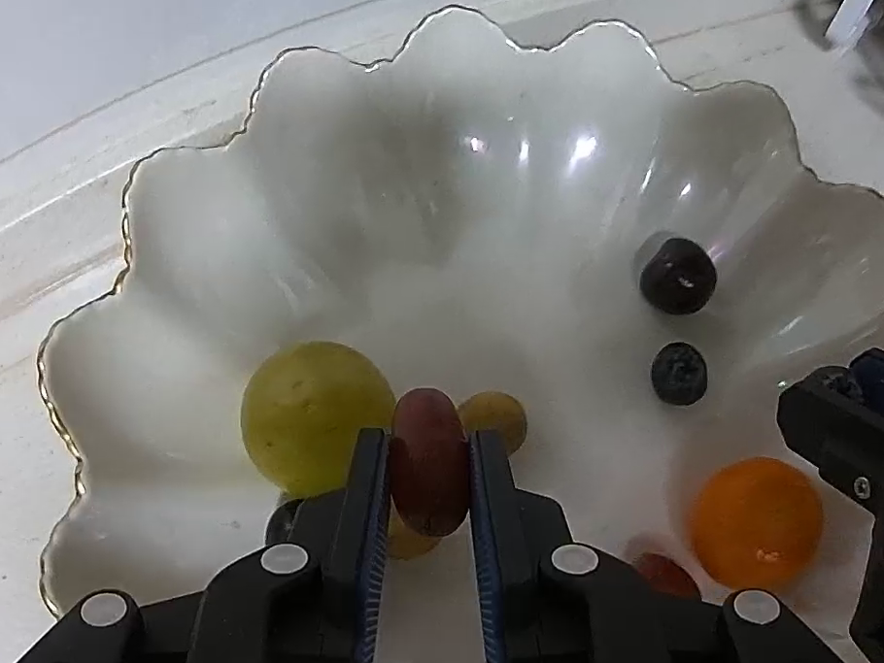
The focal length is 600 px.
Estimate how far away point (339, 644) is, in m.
0.07
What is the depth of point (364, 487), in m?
0.10
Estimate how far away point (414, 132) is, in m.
0.21
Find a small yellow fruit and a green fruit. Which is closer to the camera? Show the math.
Small yellow fruit: at (492, 408), depth ≈ 18.0 cm
Green fruit: at (314, 395), depth ≈ 15.8 cm
Depths: 15.8 < 18.0
Closer to the camera: green fruit
